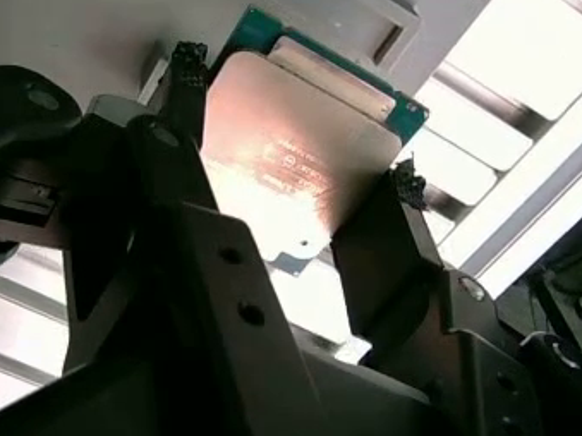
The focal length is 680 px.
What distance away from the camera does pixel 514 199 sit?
0.818ft

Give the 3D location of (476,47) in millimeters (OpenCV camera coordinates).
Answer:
(57, -53, 215)

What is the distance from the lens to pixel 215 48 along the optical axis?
0.202 meters

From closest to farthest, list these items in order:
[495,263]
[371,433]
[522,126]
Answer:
[371,433] → [522,126] → [495,263]

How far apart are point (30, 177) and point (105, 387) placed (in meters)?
0.042

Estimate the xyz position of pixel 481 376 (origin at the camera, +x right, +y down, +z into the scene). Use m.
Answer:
(0.025, 0.021, 0.094)

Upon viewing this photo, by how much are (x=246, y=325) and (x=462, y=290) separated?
0.056 meters

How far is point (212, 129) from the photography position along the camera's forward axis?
0.139 m

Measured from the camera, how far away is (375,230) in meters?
0.145

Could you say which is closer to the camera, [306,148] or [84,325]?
[84,325]

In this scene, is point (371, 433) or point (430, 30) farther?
point (430, 30)

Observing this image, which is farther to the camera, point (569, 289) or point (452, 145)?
point (569, 289)

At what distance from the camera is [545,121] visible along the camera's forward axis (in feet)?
0.765

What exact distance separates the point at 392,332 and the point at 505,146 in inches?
5.09

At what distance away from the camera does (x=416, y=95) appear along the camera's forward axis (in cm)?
22.4

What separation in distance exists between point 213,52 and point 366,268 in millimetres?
92

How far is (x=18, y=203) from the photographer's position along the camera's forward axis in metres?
0.101

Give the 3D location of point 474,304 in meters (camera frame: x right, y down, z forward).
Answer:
(0.031, 0.015, 0.119)

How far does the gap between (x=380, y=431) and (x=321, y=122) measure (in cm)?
7.3

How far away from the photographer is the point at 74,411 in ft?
0.217

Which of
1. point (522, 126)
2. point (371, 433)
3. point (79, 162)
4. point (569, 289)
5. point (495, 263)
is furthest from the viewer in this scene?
point (569, 289)

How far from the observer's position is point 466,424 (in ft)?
0.280

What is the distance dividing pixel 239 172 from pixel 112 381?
0.257 ft
